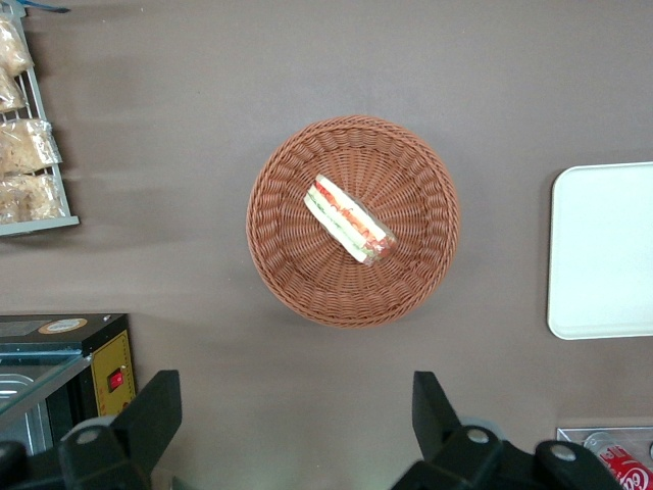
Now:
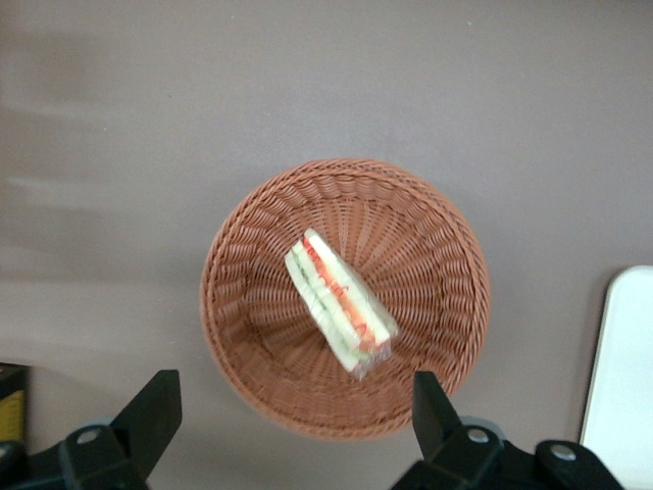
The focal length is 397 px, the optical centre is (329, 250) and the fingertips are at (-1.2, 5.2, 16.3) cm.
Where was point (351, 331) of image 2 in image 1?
[359, 236]
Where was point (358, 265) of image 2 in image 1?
[359, 197]
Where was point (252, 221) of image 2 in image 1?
[276, 175]
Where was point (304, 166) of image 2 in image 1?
[308, 128]
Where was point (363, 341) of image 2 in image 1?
[368, 240]
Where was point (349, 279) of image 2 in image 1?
[353, 203]
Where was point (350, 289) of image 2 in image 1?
[354, 209]
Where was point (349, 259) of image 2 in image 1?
[351, 193]
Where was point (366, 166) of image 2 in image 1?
[353, 121]
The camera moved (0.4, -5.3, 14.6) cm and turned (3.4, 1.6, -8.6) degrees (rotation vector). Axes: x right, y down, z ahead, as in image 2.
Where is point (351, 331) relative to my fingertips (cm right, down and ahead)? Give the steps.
Match in image 1: (359, 236)
Lens distortion: small
With the camera's turn undone = (359, 236) rotated by (-3.4, -1.6, 8.6) degrees = (348, 263)
Parallax in y = 263 − 331 = -68 px
Pixels from centre = 263 − 250 = 13 px
Depth = (focal length × move down − pixels from centre × move ahead) / parallax = (397 × (-5.3) − 13 × 14.6) / (-68) = (-2104.1 − 189.8) / (-68) = -2293.9 / (-68) = 33.7 cm
Right of the camera = (x − centre x) × depth / focal length = (351 − 329) × 33.7 / 397 = 1.9 cm
Down from the camera = (y − centre y) × depth / focal length = (331 − 250) × 33.7 / 397 = 6.9 cm
Offset = (right, down, depth) − fingertips = (1.9, 6.9, 33.7) − (-1.2, 5.2, 16.3) = (3.1, 1.7, 17.4) cm
Between the fingers? no
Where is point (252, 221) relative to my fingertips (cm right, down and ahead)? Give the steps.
Match in image 1: (276, 175)
Lens distortion: small
With the camera's turn undone = (276, 175) rotated by (-3.4, -1.6, 8.6) degrees = (275, 191)
Parallax in y = 191 − 221 = -30 px
Pixels from centre = 191 − 250 = -59 px
Depth = (focal length × move down − pixels from centre × move ahead) / parallax = (397 × (-5.3) − (-59) × 14.6) / (-30) = (-2104.1 − (-861.4)) / (-30) = -1242.7 / (-30) = 41.4 cm
Right of the camera = (x − centre x) × depth / focal length = (252 − 329) × 41.4 / 397 = -8.0 cm
Down from the camera = (y − centre y) × depth / focal length = (221 − 250) × 41.4 / 397 = -3.0 cm
Offset = (right, down, depth) − fingertips = (-8.0, -3.0, 41.4) − (-1.2, 5.2, 16.3) = (-6.8, -8.2, 25.1) cm
Between the fingers? no
